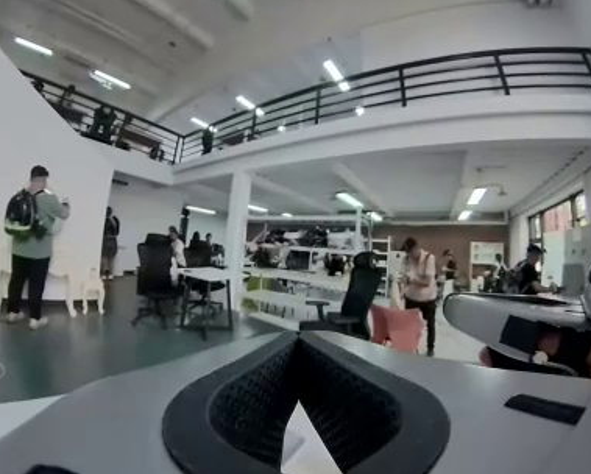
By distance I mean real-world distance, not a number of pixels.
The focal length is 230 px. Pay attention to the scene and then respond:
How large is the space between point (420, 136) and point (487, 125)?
730mm

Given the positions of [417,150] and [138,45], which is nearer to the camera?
[417,150]

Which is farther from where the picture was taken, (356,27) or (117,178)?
(117,178)

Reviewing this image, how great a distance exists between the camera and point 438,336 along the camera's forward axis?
3455 millimetres

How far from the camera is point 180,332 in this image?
2.468 m

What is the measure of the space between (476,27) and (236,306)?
5.424 m

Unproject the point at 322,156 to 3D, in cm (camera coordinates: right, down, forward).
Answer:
(33.6, -100.5, 283.5)

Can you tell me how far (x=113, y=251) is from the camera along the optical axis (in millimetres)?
4199

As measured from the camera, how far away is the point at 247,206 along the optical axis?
365.0 centimetres

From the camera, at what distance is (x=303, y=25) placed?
332.4 cm

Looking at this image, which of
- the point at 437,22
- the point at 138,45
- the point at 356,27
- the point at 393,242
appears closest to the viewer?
the point at 437,22

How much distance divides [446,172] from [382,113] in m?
1.878

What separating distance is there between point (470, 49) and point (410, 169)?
1961mm

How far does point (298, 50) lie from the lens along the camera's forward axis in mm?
3456

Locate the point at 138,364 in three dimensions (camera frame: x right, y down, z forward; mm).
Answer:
(-1305, 1090, 1650)

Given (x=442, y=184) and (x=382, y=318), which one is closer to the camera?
(x=382, y=318)

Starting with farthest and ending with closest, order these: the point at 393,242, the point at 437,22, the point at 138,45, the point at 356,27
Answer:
the point at 393,242 > the point at 138,45 > the point at 356,27 > the point at 437,22

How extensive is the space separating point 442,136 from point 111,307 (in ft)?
14.844

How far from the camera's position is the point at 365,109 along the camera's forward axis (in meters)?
2.835

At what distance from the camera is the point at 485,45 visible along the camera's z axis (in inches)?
77.12

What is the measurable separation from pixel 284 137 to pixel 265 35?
2768 millimetres

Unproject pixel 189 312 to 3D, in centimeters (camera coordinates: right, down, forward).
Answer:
(-153.2, 112.0, 320.8)

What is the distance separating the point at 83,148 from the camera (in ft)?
7.496
